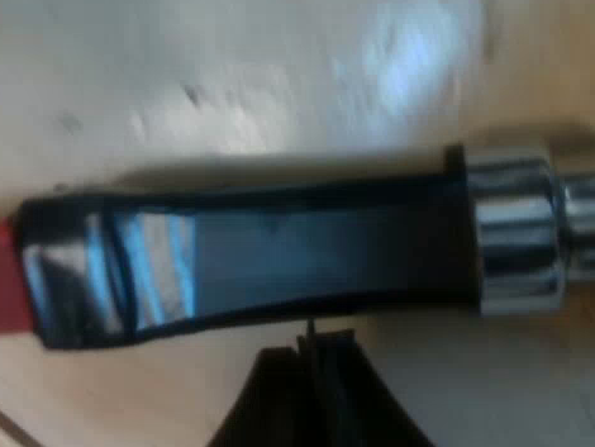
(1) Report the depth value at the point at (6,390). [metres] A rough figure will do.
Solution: The depth is 0.16 metres.
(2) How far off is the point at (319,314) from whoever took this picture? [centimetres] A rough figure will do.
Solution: I'd say 12 centimetres.
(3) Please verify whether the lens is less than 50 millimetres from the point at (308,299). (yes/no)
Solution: No
